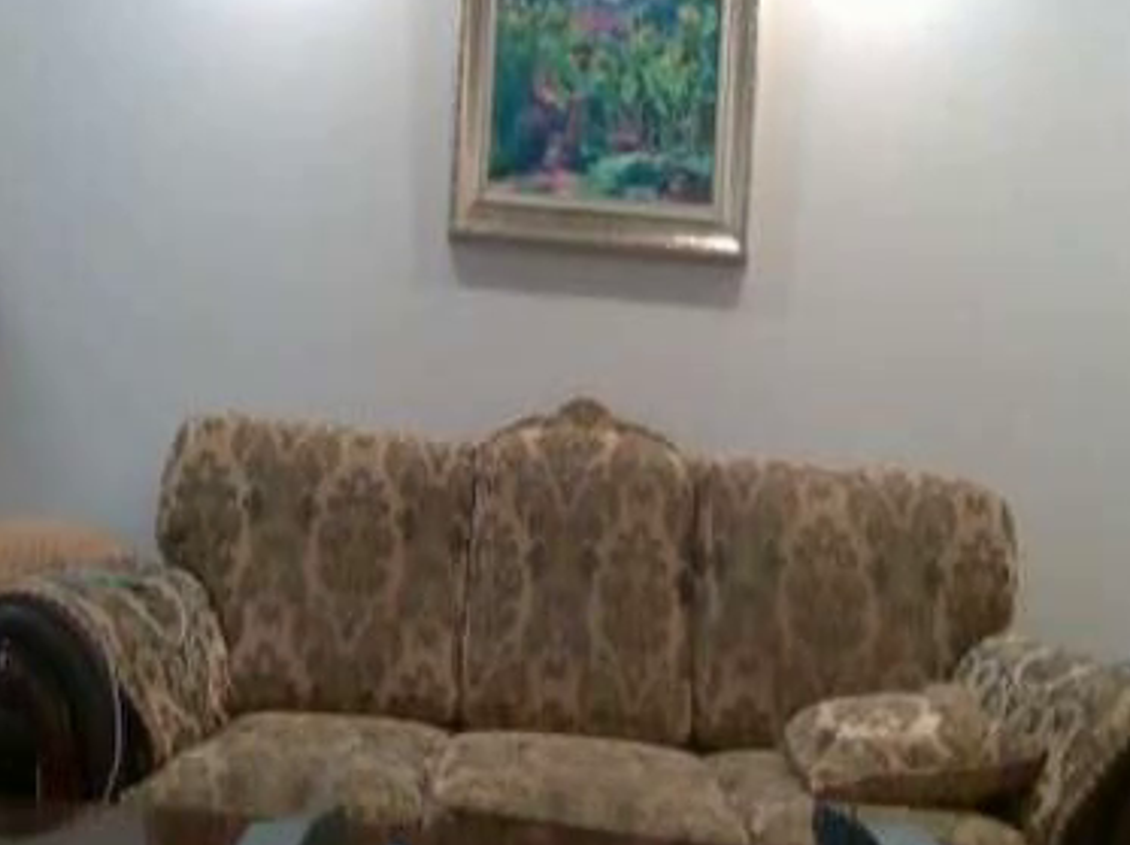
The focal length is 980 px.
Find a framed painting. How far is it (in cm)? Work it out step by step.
Position in the image: (601, 83)
Edges: (459, 79), (752, 93)
Span in the image = √((752 - 459)² + (93 - 79)²) = 293 px
True span ≈ 78.4 cm
Distance from the camera = focal length · true span / span in the image = 980 · 78.4 / 293 = 262.2 cm
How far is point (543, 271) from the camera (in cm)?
264.5
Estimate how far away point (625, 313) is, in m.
2.644
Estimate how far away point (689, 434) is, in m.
2.643
